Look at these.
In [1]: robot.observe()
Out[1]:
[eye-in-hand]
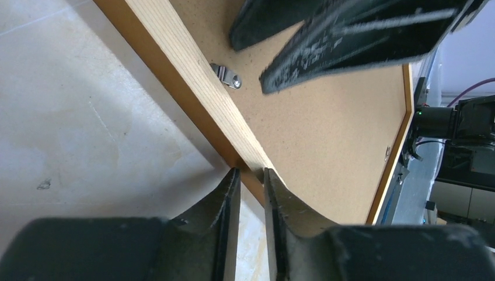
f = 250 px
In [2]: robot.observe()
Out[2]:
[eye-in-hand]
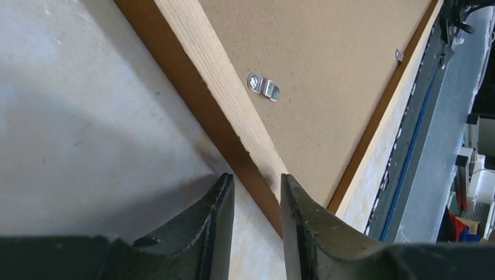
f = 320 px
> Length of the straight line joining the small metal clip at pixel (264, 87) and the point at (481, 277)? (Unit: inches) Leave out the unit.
5.3
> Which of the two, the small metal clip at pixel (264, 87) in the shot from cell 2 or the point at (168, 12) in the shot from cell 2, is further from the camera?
small metal clip at pixel (264, 87) in the shot from cell 2
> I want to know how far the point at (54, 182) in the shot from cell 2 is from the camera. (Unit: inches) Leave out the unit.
3.8
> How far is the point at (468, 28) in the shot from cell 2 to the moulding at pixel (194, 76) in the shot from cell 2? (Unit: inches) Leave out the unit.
21.9
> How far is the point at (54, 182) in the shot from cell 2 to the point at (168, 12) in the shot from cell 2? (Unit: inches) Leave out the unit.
2.4
